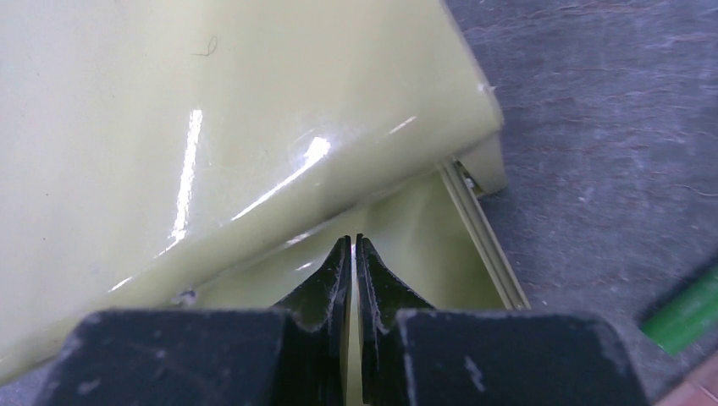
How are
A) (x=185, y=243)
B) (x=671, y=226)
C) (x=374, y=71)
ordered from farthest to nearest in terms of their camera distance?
(x=671, y=226) → (x=185, y=243) → (x=374, y=71)

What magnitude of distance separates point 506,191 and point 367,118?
175 mm

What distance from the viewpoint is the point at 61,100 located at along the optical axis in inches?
5.25

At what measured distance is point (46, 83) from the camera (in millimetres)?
135

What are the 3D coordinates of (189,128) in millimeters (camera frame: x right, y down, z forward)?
(-56, -25, 121)

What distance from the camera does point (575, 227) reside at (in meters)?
0.231

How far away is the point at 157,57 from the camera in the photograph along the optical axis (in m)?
0.123

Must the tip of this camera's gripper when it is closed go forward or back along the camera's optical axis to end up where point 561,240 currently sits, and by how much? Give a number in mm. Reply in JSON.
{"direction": "forward", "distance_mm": 84}

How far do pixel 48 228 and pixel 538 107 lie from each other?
0.272m

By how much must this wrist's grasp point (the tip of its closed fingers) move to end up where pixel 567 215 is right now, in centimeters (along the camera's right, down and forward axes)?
(13.6, -1.0, 8.3)

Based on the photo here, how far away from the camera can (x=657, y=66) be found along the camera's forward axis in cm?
22.0

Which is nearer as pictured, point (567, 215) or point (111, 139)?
point (111, 139)

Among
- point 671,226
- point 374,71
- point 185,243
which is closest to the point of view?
point 374,71

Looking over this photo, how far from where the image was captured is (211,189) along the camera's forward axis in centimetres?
12.2

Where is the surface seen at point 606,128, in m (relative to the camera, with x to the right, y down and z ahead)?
(0.157, -0.048, 0.228)

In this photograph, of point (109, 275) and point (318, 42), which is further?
point (109, 275)

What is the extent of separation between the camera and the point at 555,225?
23.5cm

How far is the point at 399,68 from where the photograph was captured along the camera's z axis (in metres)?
0.101

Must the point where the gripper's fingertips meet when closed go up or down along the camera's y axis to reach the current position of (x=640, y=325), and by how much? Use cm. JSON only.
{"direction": "down", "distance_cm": 5.5}

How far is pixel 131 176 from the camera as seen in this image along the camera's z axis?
12.8 cm

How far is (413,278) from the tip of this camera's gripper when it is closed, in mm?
77

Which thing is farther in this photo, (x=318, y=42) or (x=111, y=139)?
(x=111, y=139)

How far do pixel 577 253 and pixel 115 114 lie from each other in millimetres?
254

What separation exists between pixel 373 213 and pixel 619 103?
168mm

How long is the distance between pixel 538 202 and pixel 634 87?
8.9 cm

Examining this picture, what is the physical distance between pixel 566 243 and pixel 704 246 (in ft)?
0.224

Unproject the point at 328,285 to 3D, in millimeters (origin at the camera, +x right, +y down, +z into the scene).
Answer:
(-7, 21, 94)
